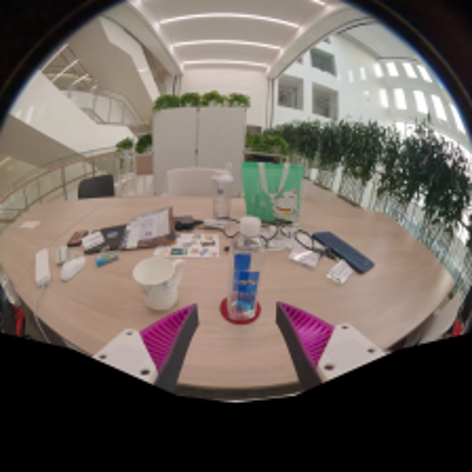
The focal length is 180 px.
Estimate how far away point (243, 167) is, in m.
0.73
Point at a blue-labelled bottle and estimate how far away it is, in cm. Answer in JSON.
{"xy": [247, 247], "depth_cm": 26.3}
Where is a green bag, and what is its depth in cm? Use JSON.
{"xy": [272, 192], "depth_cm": 75.2}
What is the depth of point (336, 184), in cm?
326.2
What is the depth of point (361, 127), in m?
2.09
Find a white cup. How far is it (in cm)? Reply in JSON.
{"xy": [159, 289], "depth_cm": 31.4}
